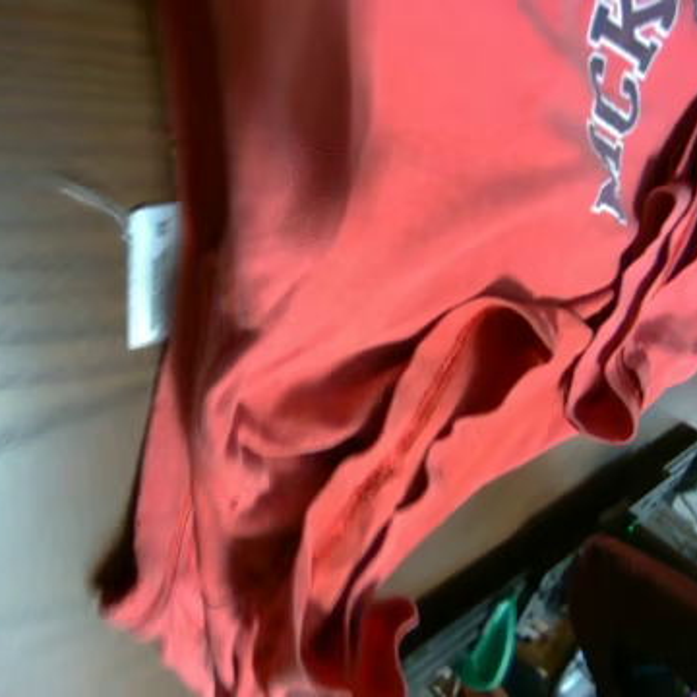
Operator: Determine whether the gripper is lined up with the white tag at (150, 272) to a tolerance of 2cm.
a: No
b: Yes
Robot: a
Operator: Determine whether the gripper is lined up with the rumpled shirt at (426, 291) to a tolerance of 2cm.
a: Yes
b: No
Robot: b
Operator: How far forward is the white tag at (150, 272), measured from the fingertips along where the gripper points?
a: 11.7cm
b: 1.1cm
c: 2.5cm
d: 5.4cm
Robot: d
Operator: find the forward offset of the rumpled shirt at (426, 291) from the fingertips along the gripper's pointing direction
a: 8.4cm
b: 4.9cm
Robot: a
